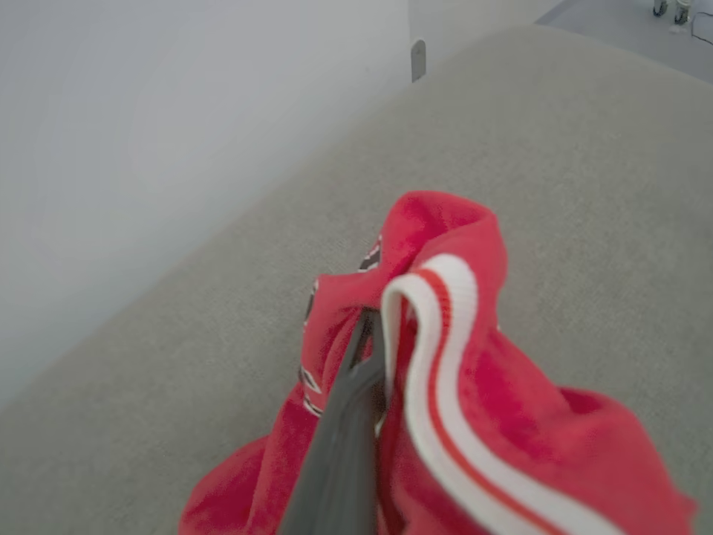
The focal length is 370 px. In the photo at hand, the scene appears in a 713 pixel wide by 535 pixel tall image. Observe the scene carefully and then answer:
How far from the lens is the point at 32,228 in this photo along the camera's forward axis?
1.273ft

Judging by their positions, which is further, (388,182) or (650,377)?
(388,182)

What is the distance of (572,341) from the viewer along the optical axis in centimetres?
25.3

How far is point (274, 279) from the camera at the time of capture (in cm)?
34.2

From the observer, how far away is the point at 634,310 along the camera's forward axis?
0.839ft

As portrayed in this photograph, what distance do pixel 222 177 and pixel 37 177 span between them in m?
0.185

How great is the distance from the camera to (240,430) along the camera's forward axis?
10.79 inches

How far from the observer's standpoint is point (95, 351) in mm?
353

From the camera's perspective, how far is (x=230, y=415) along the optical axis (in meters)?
0.282

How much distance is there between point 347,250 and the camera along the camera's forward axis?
1.105 feet

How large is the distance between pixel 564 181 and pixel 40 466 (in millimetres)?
507

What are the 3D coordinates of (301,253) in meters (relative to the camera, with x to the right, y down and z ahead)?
(-0.051, -0.013, 0.350)

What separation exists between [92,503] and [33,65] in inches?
13.88

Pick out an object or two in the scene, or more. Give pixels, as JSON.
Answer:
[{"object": "grey floor", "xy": [626, 29]}]

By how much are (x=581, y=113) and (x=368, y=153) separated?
0.794ft

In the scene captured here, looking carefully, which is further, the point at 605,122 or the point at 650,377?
the point at 605,122

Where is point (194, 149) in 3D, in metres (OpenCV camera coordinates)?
(-0.191, -0.140, 0.448)
